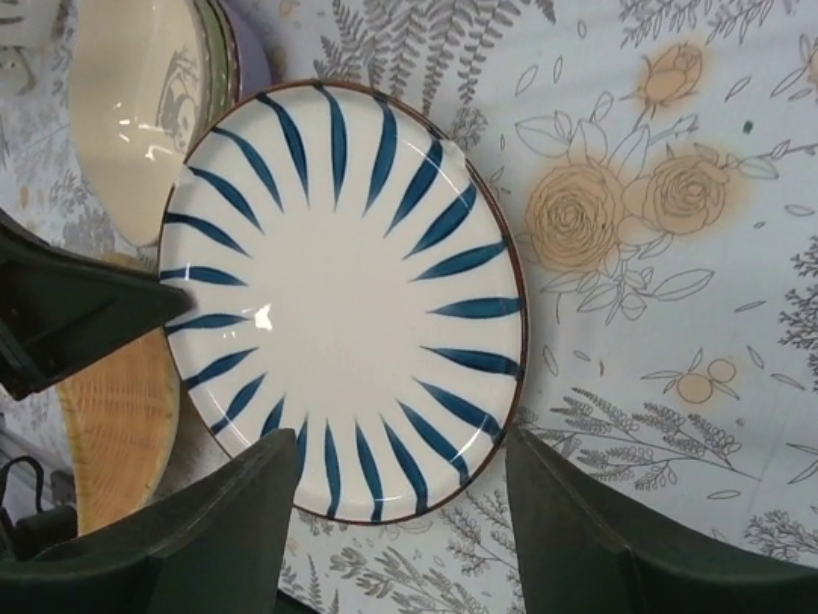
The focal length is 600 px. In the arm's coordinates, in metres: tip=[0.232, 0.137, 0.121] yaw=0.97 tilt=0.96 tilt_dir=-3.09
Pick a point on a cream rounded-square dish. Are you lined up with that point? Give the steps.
Cream rounded-square dish: pixel (133, 115)
Going straight down, the gripper lands at: (591, 377)
Offset right in the image: about -0.290 m
Offset up in the image: about 0.137 m
Image right, in the arm's axes = (cos(yaw), sin(yaw)) = (cos(0.97), sin(0.97)) = (0.565, 0.825)
Image up, in the arm's axes = (-sin(yaw), cos(yaw)) = (-0.825, 0.565)
Move = offset right * image right + offset up * image up = -0.290 * (0.565, 0.825) + 0.137 * (-0.825, 0.565) = (-0.277, -0.162) m
Target = tip + move = (0.232, 0.137) + (-0.277, -0.162) = (-0.045, -0.025) m
Distance to move = sqrt((-0.277)^2 + (-0.162)^2) = 0.321 m
Lined up (within 0.02 m)? 0.321 >= 0.02, so no
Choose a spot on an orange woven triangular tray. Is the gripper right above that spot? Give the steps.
Orange woven triangular tray: pixel (118, 433)
Going straight down, the gripper lands at: (591, 377)
Offset right in the image: about -0.378 m
Offset up in the image: about -0.088 m
Image right, in the arm's axes = (cos(yaw), sin(yaw)) = (cos(0.97), sin(0.97)) = (0.565, 0.825)
Image up, in the arm's axes = (-sin(yaw), cos(yaw)) = (-0.825, 0.565)
Move = offset right * image right + offset up * image up = -0.378 * (0.565, 0.825) + (-0.088) * (-0.825, 0.565) = (-0.141, -0.362) m
Target = tip + move = (0.232, 0.137) + (-0.141, -0.362) = (0.091, -0.225) m
Distance to move = sqrt((-0.141)^2 + (-0.362)^2) = 0.388 m
Lined up (within 0.02 m)? 0.388 >= 0.02, so no
